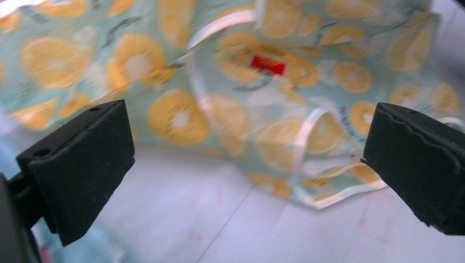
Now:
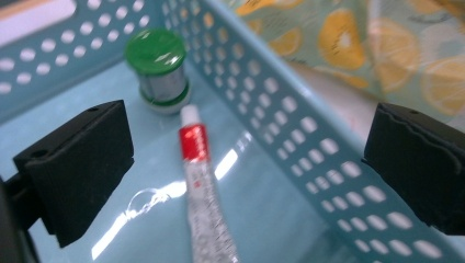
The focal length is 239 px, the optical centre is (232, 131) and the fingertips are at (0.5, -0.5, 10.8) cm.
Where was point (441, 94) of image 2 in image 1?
[274, 157]
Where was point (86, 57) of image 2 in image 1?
out of view
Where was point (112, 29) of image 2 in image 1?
out of view
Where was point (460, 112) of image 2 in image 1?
[293, 170]
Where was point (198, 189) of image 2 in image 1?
out of view
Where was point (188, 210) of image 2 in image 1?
out of view
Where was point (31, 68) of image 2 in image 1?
out of view
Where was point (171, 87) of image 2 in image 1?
out of view
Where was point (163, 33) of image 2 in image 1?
out of view
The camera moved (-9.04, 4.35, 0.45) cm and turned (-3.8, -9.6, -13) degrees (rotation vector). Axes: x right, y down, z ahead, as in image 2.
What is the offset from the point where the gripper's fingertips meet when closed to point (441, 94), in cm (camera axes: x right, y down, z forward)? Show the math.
Same point in image 1: (274, 157)
Lens distortion: small
Without the rotation = (274, 157) rotated by (3.8, 9.6, 13) degrees = (311, 156)
Disparity in x = 311 − 441 = -130 px
Pixels from centre = 311 − 232 = 79 px
Depth = (focal length × move right − pixels from centre × move ahead) / disparity = (239 × (-9.04) − 79 × 0.45) / (-130) = (-2160.56 − 35.55) / (-130) = -2196.11 / (-130) = 16.9 cm
Right of the camera ≈ 15.0 cm
Down from the camera ≈ -2.6 cm
From the fingertips = (right, down, depth) − fingertips = (15.0, -2.6, 16.9) − (0.5, -0.5, 10.8) = (14.5, -2.1, 6.1) cm
Would the fingertips close on that exact spot? no
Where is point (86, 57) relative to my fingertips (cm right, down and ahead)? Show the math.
Same point in image 1: out of view, so can't triangulate
Depth ≈ 20.0 cm
Right of the camera ≈ -12.4 cm
Down from the camera ≈ -6.3 cm
From the fingertips = (right, down, depth) − fingertips = (-12.4, -6.3, 20.0) − (0.5, -0.5, 10.8) = (-12.9, -5.8, 9.2) cm
Would the fingertips close on that exact spot? no
